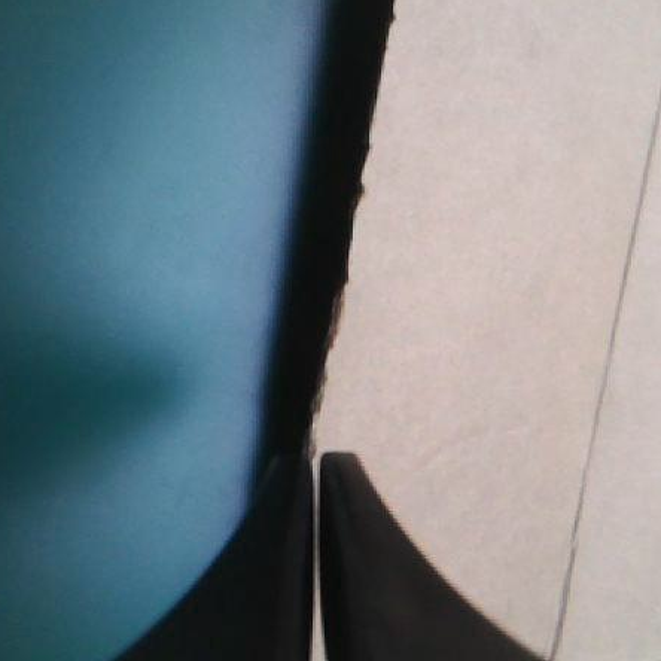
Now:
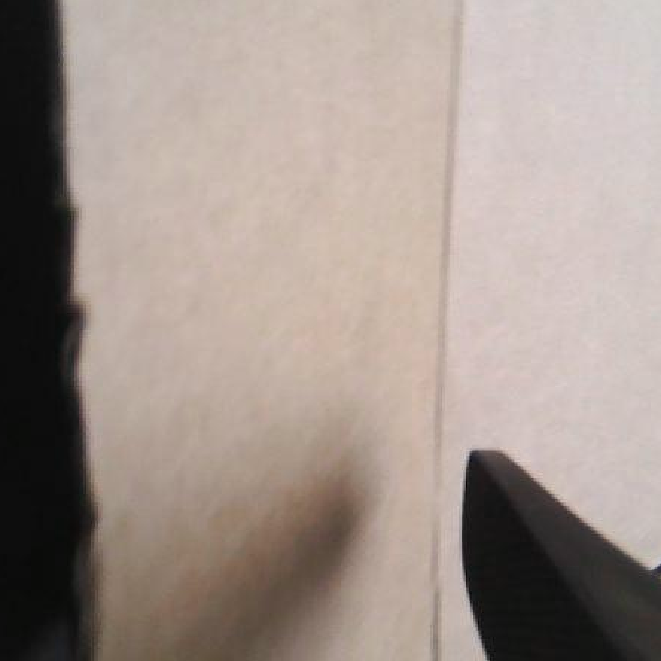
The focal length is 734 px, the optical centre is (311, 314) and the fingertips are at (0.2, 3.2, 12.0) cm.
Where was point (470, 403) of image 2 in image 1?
[624, 407]
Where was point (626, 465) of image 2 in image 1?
out of view
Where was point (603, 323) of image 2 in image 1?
out of view
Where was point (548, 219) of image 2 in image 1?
out of view
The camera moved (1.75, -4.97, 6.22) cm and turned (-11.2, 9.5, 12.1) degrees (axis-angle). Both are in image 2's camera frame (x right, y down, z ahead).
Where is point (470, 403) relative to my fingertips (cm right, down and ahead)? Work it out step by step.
Same point in image 1: (624, 407)
Lens distortion: small
Corrected for the turn = (624, 407) rotated by (11.2, -9.5, -12.1) degrees = (487, 211)
Disparity in y = 211 − 403 = -192 px
Pixels from centre = 211 − 314 = -103 px
Depth = (focal length × move down − pixels from centre × move ahead) / disparity = (734 × (-4.97) − (-103) × 6.22) / (-192) = (-3647.98 − (-640.66)) / (-192) = -3007.32 / (-192) = 15.7 cm
Right of the camera = (x − centre x) × depth / focal length = (470 − 311) × 15.7 / 734 = 3.4 cm
Down from the camera = (y − centre y) × depth / focal length = (403 − 314) × 15.7 / 734 = 1.9 cm
From the fingertips = (right, down, depth) − fingertips = (3.4, 1.9, 15.7) − (0.2, 3.2, 12.0) = (3.2, -1.3, 3.7) cm
Is that point where the fingertips would close? no
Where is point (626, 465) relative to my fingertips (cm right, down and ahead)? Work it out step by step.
Same point in image 1: out of view, so can't triangulate
Depth ≈ 20.1 cm
Right of the camera = (x − centre x) × depth / focal length = (626 − 311) × 20.1 / 734 = 8.6 cm
Down from the camera = (y − centre y) × depth / focal length = (465 − 314) × 20.1 / 734 = 4.1 cm
From the fingertips = (right, down, depth) − fingertips = (8.6, 4.1, 20.1) − (0.2, 3.2, 12.0) = (8.4, 0.9, 8.1) cm
Is that point where the fingertips would close? no
